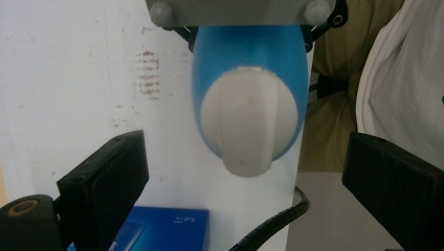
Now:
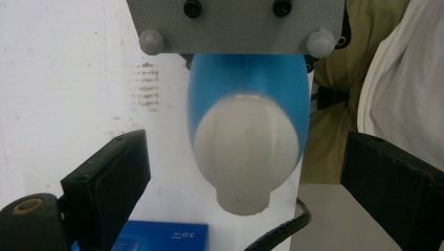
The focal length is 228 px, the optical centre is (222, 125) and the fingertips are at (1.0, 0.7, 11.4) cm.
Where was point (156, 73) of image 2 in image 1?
[157, 62]
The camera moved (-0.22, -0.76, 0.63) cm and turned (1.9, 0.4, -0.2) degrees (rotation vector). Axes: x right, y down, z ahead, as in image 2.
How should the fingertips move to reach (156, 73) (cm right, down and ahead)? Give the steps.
Same point in image 1: (157, 62)
Lens distortion: small
Corrected for the turn = (157, 62) rotated by (-1.9, -0.4, 0.2) degrees = (156, 70)
Parallax in y = 70 − 73 = -3 px, too small to triangulate
Depth by eye ≈ 33.2 cm
Right of the camera = (x − centre x) × depth ÷ focal length = (156 − 222) × 33.2 ÷ 228 = -9.6 cm
Down from the camera = (y − centre y) × depth ÷ focal length = (73 − 125) × 33.2 ÷ 228 = -7.6 cm
Offset = (right, down, depth) − fingertips = (-9.6, -7.6, 33.2) − (1.0, 0.7, 11.4) = (-10.6, -8.3, 21.8) cm
Would closing now pinch that exact spot? no
